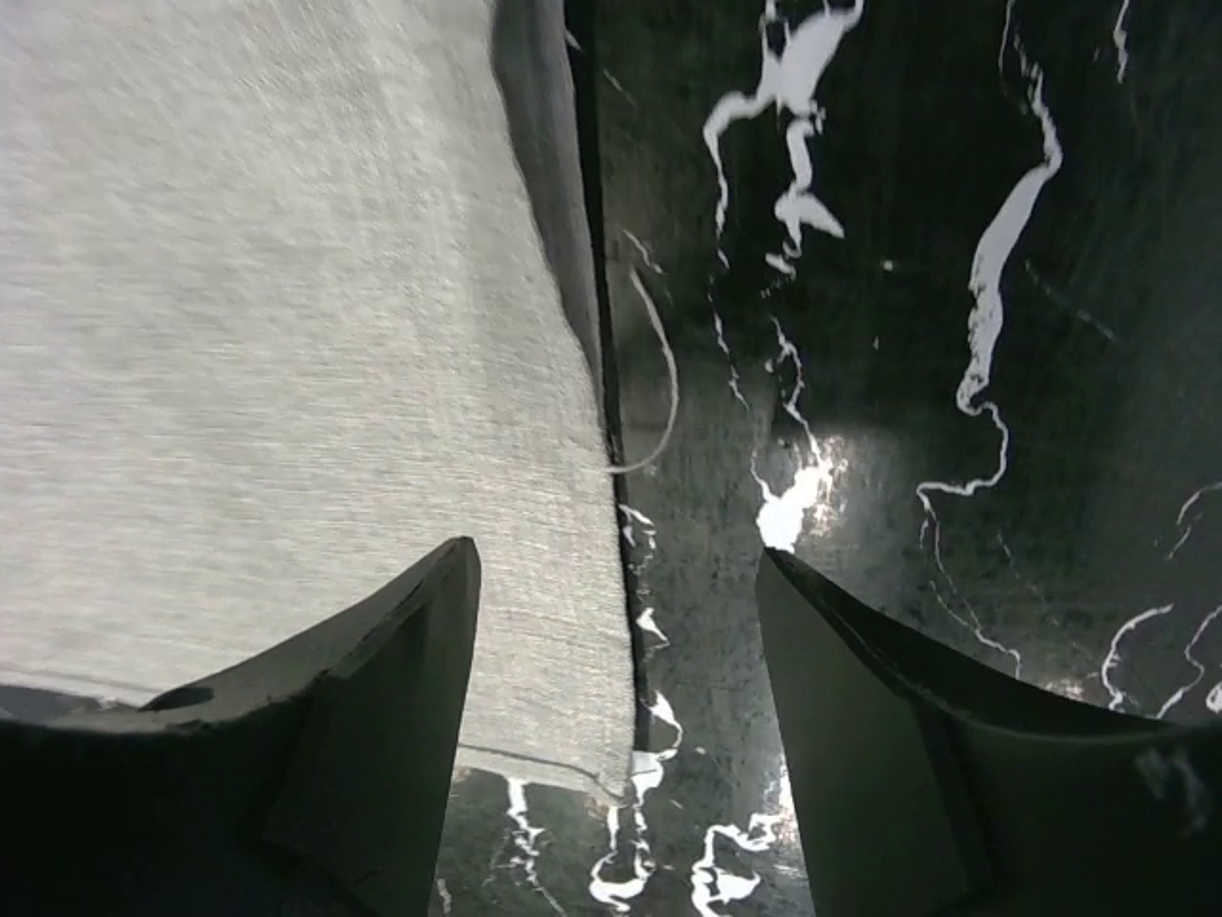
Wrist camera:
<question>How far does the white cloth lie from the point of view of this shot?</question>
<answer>18.9 cm.</answer>
